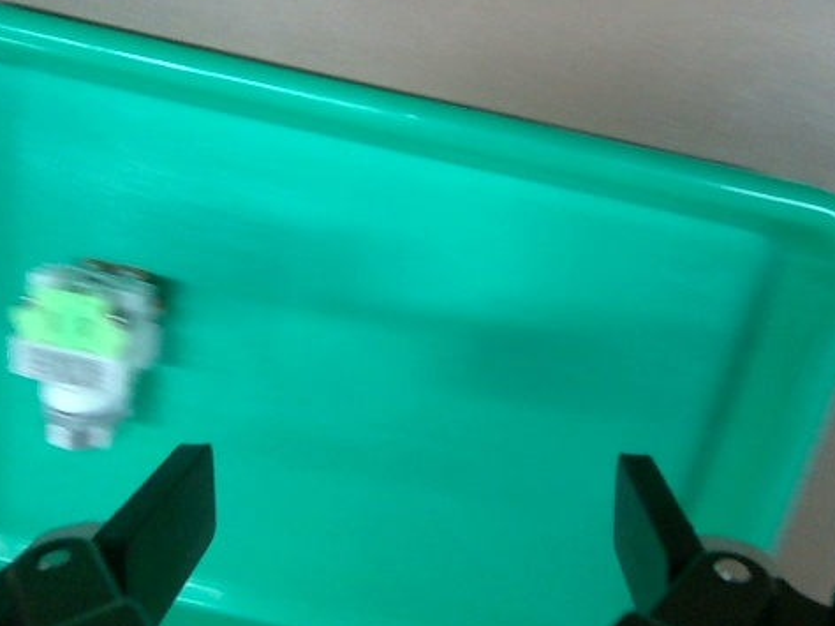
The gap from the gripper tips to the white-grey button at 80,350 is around 5.2 inches.
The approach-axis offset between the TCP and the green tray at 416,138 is 2.4 inches.
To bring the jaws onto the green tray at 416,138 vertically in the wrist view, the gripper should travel 3.4 inches up.
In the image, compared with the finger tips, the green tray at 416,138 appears higher.
